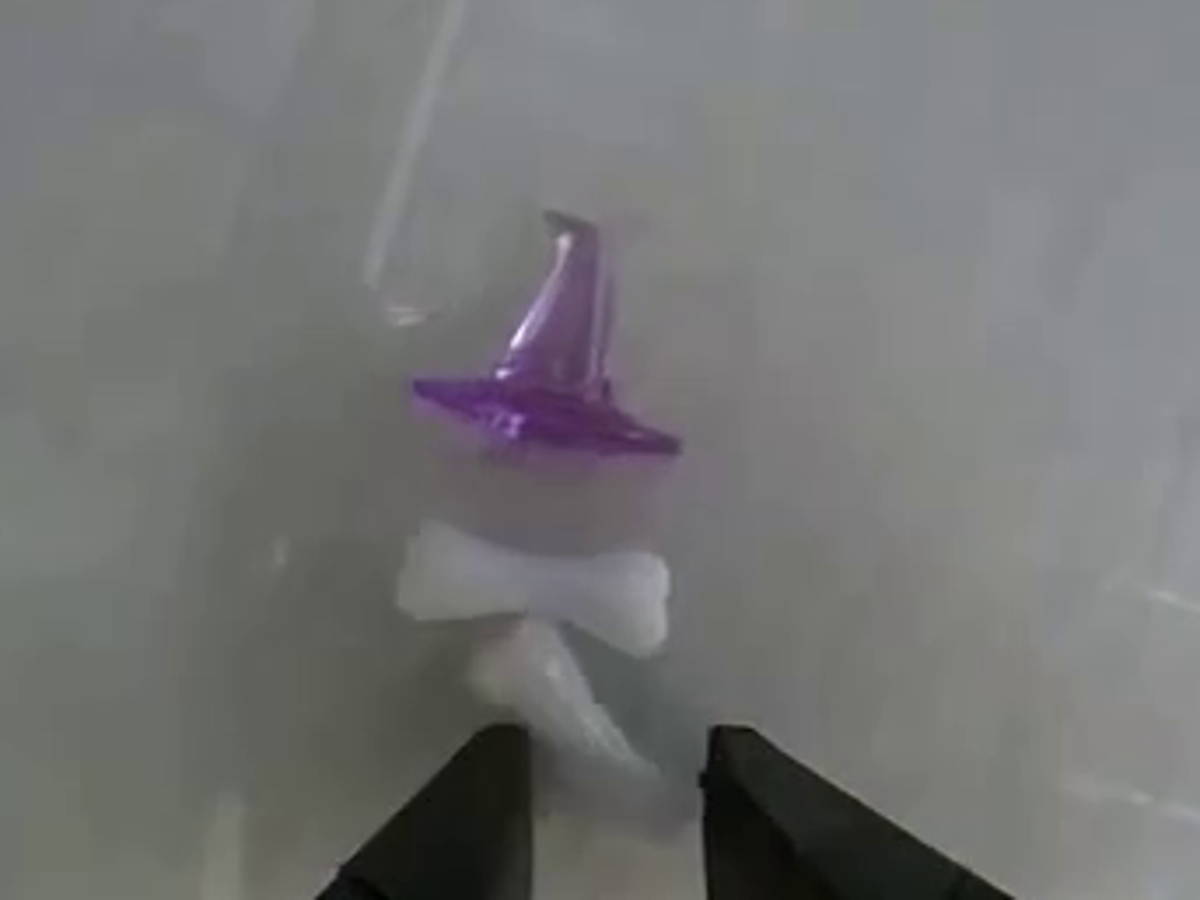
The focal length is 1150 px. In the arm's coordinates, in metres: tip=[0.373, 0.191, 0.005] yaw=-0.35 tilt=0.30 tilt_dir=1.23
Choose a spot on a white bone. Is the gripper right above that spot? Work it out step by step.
White bone: at (565, 691)
Going straight down, the gripper lands at: (641, 794)
Error right in the picture ≈ -0.008 m
Error up in the picture ≈ 0.010 m
Picture right, in the arm's axes = (cos(yaw), sin(yaw)) = (cos(-0.35), sin(-0.35)) = (0.939, -0.343)
Picture up, in the arm's axes = (-sin(yaw), cos(yaw)) = (0.343, 0.939)
Move = error right × picture right + error up × picture up = -0.008 × (0.939, -0.343) + 0.010 × (0.343, 0.939) = (-0.004, 0.012) m
Target = tip + move = (0.373, 0.191) + (-0.004, 0.012) = (0.369, 0.203) m
Distance to move = √((-0.004)² + 0.012²) = 0.013 m
Lined up (within 0.02 m)? 0.013 < 0.02, so yes
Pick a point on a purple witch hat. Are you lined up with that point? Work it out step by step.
Purple witch hat: at (554, 355)
Going straight down, the gripper lands at: (641, 794)
Error right in the picture ≈ -0.009 m
Error up in the picture ≈ 0.042 m
Picture right, in the arm's axes = (cos(yaw), sin(yaw)) = (cos(-0.35), sin(-0.35)) = (0.939, -0.343)
Picture up, in the arm's axes = (-sin(yaw), cos(yaw)) = (0.343, 0.939)
Move = error right × picture right + error up × picture up = -0.009 × (0.939, -0.343) + 0.042 × (0.343, 0.939) = (0.006, 0.043) m
Target = tip + move = (0.373, 0.191) + (0.006, 0.043) = (0.379, 0.234) m
Distance to move = √(0.006² + 0.043²) = 0.043 m
Lined up (within 0.02 m)? 0.043 ≥ 0.02, so no
